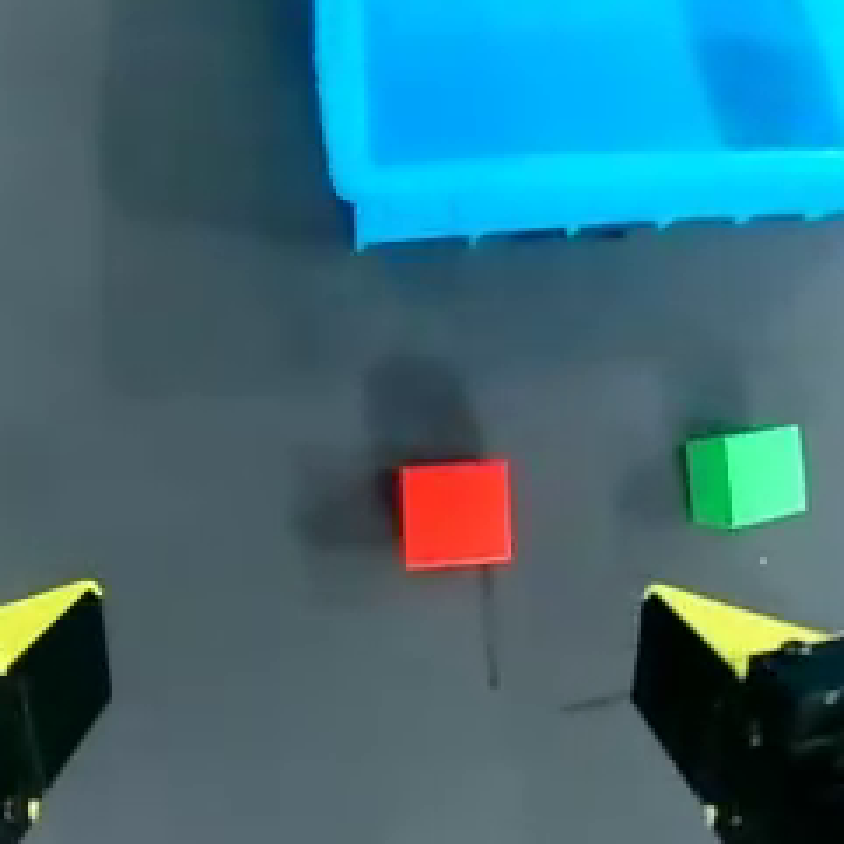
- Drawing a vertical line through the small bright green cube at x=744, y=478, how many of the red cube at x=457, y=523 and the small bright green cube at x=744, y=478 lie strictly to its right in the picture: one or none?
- None
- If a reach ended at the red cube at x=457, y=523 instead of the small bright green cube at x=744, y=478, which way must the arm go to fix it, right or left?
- Right
